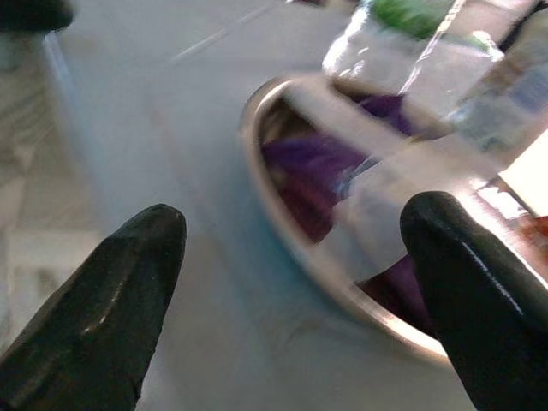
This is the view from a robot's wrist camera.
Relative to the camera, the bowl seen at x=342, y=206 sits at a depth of 11.8 cm.
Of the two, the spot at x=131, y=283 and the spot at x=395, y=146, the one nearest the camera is the spot at x=131, y=283.
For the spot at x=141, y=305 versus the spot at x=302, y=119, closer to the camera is the spot at x=141, y=305.
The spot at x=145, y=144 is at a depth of 15.5 cm.
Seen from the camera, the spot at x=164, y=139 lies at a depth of 16.0 cm.
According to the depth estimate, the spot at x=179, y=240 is 8.9 cm from the camera.
